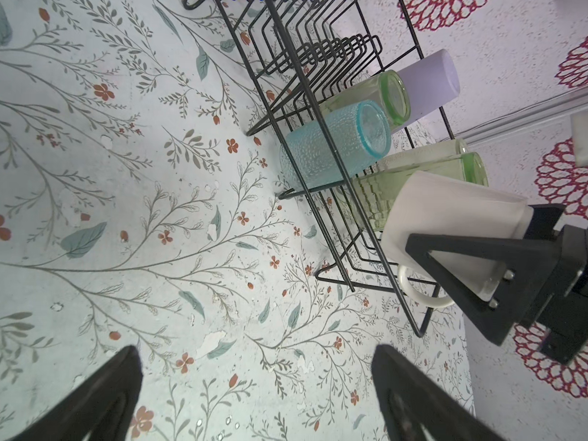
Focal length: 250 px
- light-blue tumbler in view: Yes.
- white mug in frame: Yes.
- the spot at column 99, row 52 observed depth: 0.193 m.
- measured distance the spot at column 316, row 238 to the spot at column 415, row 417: 0.275 m.
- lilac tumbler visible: Yes.
